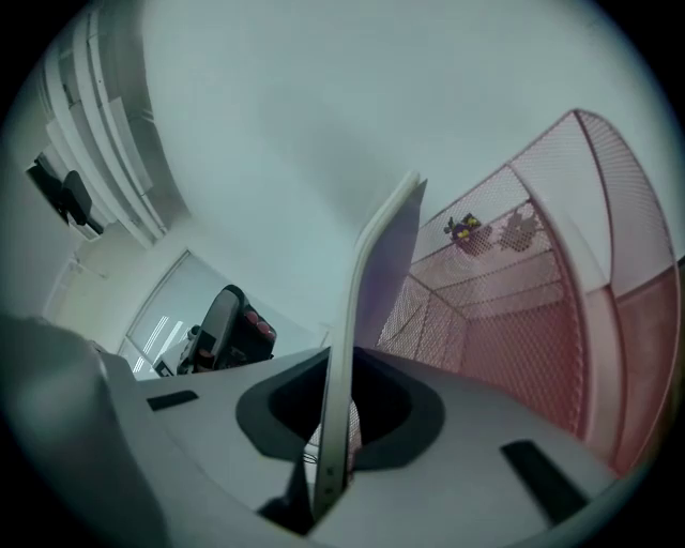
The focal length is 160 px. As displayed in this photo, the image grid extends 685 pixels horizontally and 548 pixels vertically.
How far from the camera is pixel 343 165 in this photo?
41.6cm

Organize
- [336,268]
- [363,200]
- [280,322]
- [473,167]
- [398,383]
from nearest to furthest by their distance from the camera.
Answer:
[398,383]
[473,167]
[363,200]
[336,268]
[280,322]

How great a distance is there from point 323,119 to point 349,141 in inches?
3.57

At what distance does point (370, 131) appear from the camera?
1.061ft

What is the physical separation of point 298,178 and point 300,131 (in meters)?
0.15

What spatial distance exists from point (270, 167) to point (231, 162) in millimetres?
206

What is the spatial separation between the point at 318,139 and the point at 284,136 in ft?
0.38

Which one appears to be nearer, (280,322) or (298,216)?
(298,216)

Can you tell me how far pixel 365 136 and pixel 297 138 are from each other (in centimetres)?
20.1

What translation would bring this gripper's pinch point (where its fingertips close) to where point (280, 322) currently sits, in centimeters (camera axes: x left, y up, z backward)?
(54.3, -43.0, -126.1)

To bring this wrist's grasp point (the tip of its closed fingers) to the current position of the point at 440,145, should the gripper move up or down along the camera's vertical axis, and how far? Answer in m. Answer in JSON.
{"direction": "up", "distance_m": 0.345}

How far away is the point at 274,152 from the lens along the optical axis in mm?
439

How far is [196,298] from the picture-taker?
1.10 metres

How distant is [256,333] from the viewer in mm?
176

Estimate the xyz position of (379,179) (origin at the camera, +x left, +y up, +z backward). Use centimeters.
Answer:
(-10.4, 25.1, -41.4)

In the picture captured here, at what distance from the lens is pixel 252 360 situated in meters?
0.17

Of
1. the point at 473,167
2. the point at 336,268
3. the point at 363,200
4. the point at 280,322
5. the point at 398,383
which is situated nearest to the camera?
the point at 398,383

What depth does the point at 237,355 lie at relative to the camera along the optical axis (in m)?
0.16

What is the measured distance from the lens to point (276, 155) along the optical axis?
0.45m

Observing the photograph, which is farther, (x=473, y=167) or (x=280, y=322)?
(x=280, y=322)

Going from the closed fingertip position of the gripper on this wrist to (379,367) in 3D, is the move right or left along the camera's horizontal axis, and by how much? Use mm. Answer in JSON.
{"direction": "right", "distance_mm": 26}

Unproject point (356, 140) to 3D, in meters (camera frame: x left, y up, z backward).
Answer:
(-0.038, 0.330, -0.353)

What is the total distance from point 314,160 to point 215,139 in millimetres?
459

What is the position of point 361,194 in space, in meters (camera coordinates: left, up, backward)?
(-0.058, 0.227, -0.466)

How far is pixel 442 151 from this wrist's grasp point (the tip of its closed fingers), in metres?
0.46

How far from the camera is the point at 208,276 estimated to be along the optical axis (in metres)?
1.20

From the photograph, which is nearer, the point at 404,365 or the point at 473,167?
the point at 404,365
